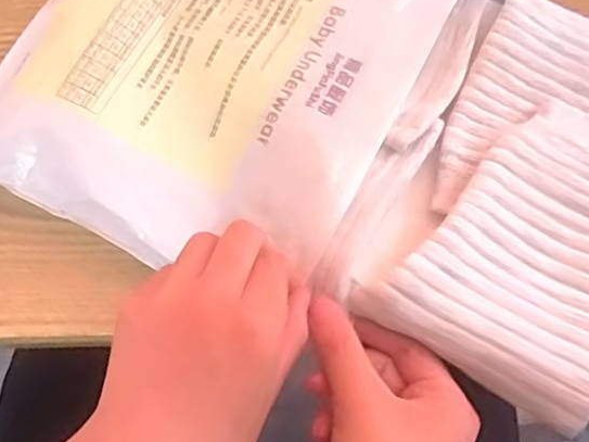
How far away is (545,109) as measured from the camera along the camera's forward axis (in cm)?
41.5

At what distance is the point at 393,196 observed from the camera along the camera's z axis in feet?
1.223

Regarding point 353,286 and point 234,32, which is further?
point 234,32

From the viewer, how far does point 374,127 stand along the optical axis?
0.383 metres

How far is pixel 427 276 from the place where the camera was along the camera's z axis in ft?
1.154

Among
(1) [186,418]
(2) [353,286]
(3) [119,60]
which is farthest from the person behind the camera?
(3) [119,60]

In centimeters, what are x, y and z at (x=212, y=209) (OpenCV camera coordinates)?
(-4.7, -0.7, 38.3)

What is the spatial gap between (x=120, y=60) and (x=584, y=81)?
0.284 metres

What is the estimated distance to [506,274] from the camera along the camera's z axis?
0.366 meters

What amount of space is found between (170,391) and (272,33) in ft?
0.765

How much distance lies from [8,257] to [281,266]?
18.1cm

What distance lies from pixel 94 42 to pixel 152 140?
7.0cm

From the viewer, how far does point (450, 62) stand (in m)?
0.436

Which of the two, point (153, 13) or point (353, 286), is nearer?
point (353, 286)

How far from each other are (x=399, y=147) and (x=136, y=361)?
0.191 meters

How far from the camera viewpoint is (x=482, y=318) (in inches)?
13.80

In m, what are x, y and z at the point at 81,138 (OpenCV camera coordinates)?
(-0.123, -0.048, 0.381)

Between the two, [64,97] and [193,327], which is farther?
[64,97]

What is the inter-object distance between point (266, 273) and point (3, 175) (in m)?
0.174

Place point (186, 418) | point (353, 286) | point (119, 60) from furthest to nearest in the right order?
point (119, 60), point (353, 286), point (186, 418)

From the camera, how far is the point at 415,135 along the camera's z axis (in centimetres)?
38.9

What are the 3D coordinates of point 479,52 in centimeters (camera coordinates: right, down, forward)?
(11.6, -10.6, 43.7)

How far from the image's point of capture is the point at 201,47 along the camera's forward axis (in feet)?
1.352
